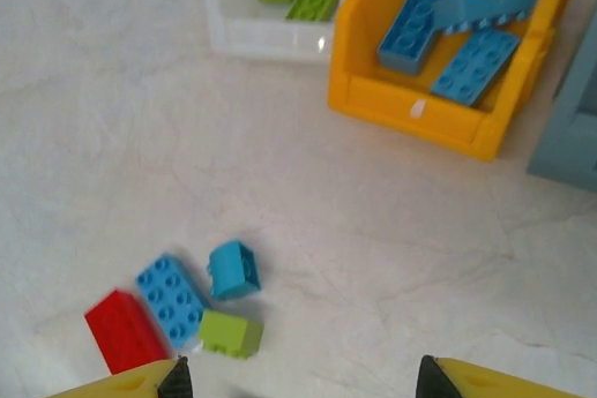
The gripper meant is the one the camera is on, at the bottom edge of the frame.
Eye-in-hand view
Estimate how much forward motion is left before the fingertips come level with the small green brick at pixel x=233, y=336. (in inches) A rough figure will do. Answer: Approx. 6 inches
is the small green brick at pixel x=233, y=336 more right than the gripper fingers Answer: No
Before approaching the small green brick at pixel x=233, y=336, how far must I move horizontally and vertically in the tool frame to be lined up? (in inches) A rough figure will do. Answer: Left 2 inches, then down 5 inches
